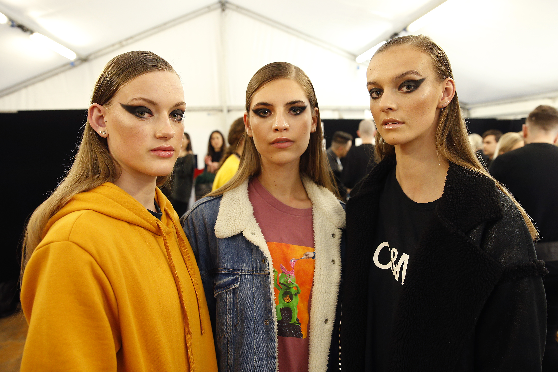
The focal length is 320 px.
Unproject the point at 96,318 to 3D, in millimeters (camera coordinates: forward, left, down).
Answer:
(765, 434, 314)

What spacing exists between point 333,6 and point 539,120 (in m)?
4.96

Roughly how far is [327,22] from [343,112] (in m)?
2.26

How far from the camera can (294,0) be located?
662 centimetres

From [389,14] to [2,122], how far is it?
6.12 metres

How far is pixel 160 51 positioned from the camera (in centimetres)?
758

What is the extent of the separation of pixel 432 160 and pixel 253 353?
948mm

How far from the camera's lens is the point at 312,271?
132 centimetres

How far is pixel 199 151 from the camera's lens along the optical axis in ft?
26.8

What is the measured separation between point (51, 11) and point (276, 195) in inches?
247

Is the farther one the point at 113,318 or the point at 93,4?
the point at 93,4

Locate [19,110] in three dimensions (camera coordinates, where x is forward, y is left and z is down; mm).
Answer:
(2947, 2378, -689)

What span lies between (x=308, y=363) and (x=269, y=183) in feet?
2.48

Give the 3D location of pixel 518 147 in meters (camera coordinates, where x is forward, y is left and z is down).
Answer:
(2.92, -2.18, -0.35)

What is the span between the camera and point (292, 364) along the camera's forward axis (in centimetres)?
123

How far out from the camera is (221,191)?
1440 mm

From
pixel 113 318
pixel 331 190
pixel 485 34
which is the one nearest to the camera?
pixel 113 318

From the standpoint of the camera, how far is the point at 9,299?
10.9 ft

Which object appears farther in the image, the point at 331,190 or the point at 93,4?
the point at 93,4

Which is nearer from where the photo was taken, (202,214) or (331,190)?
(202,214)

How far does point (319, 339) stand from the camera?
4.06 feet

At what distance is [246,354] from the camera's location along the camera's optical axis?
1183mm

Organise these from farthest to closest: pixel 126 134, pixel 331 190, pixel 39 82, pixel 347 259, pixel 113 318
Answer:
pixel 39 82
pixel 331 190
pixel 347 259
pixel 126 134
pixel 113 318
